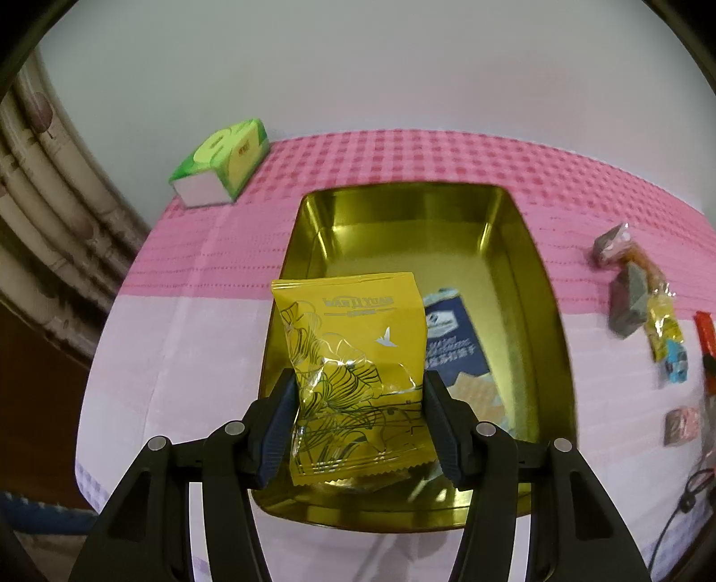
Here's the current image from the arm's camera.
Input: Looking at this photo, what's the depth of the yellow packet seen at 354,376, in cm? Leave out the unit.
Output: 10.5
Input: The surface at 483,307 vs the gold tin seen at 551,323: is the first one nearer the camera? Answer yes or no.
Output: No.
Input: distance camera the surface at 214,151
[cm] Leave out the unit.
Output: 27.8
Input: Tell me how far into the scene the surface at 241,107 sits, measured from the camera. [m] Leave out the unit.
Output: 0.329
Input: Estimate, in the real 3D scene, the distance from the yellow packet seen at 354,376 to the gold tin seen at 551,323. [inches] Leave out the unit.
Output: 5.1
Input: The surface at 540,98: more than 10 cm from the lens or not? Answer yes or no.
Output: Yes.
